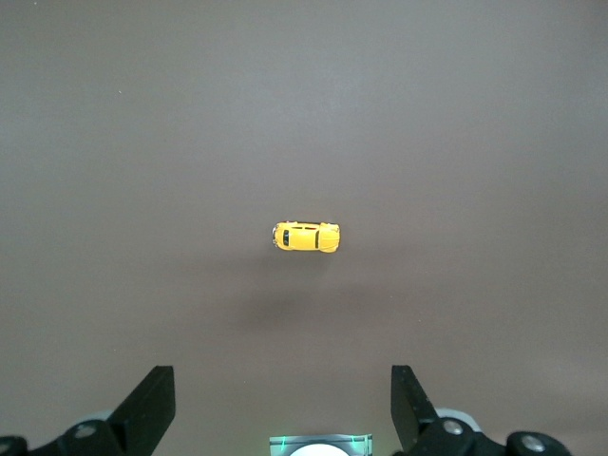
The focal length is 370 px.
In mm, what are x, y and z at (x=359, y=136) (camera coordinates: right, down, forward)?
(84, -154, 591)

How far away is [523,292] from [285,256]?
16.57 inches

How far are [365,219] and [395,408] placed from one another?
1.566 feet

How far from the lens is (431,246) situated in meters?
0.625

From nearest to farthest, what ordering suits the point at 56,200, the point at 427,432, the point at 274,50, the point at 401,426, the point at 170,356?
the point at 427,432
the point at 401,426
the point at 274,50
the point at 56,200
the point at 170,356

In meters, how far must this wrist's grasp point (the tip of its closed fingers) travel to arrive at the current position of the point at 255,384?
0.562

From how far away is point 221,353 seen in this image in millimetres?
664

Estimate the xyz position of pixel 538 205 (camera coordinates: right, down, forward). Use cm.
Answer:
(38.6, -4.4, 61.0)

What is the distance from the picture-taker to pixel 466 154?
1.952 ft

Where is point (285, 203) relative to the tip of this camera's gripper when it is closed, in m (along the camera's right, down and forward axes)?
(-0.025, -0.109, 0.448)

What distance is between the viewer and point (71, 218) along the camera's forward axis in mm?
618

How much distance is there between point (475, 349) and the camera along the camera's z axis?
25.97 inches

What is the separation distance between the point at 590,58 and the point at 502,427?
0.655m

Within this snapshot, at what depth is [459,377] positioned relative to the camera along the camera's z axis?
2.200 feet

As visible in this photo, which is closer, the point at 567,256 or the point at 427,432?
the point at 427,432

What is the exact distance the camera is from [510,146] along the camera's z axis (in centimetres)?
59.2

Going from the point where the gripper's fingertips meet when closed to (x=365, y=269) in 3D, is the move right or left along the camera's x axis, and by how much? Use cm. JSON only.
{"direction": "right", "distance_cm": 11.0}

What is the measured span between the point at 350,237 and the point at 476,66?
1.092 feet

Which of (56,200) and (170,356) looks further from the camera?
(170,356)

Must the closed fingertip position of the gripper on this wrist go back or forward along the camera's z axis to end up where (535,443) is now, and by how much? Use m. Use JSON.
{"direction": "back", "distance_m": 0.070}

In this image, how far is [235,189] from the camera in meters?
0.608

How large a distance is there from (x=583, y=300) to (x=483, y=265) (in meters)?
0.195

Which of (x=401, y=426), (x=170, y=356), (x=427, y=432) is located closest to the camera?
(x=427, y=432)

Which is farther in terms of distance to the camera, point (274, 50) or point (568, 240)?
point (568, 240)

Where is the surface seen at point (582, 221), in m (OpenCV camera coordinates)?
(0.465, -0.017, 0.615)

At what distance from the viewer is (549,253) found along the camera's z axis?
62.6 cm

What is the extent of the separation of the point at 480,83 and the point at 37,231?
0.769m
